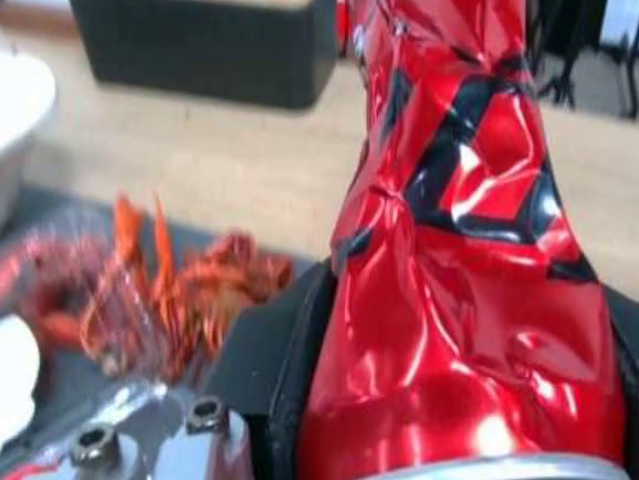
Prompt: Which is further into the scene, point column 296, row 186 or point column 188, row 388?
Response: point column 296, row 186

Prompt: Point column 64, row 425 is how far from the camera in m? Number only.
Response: 0.24

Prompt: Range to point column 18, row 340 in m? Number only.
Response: 0.26

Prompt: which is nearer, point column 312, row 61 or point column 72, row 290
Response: point column 72, row 290

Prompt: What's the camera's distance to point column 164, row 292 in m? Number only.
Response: 0.27

